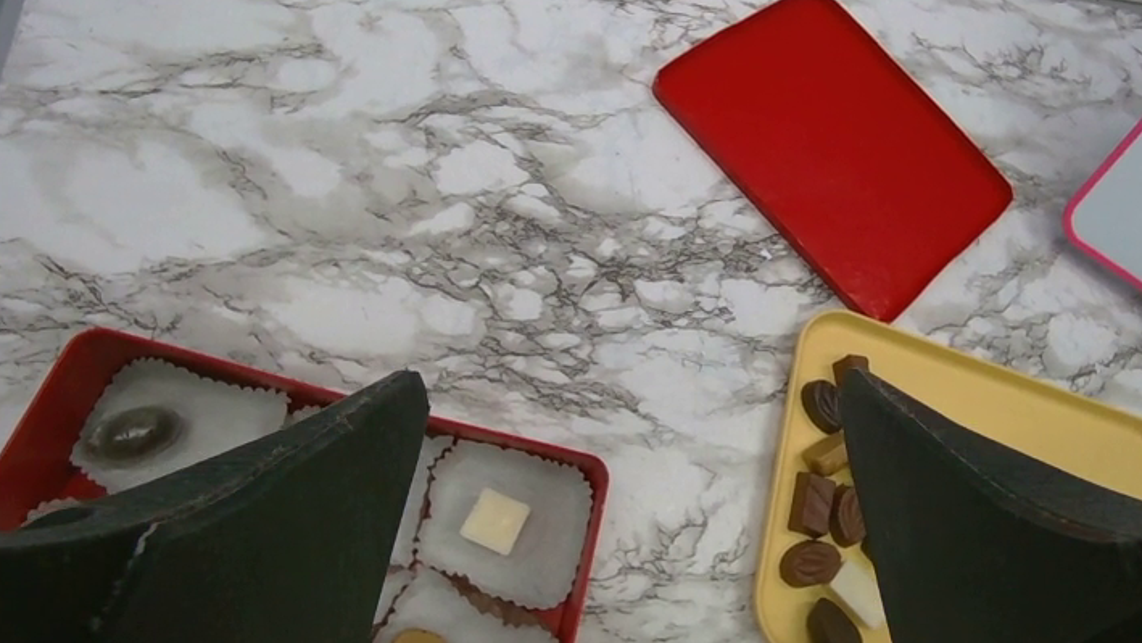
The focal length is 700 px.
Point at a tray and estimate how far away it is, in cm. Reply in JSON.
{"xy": [873, 184], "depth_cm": 53.7}
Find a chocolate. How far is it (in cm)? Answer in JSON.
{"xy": [812, 561], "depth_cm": 39.7}
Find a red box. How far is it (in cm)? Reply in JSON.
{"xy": [34, 474], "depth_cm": 30.4}
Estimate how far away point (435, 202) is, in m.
0.437
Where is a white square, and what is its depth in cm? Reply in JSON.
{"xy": [495, 521], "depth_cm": 35.7}
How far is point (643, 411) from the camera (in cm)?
42.3
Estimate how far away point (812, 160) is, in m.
0.529
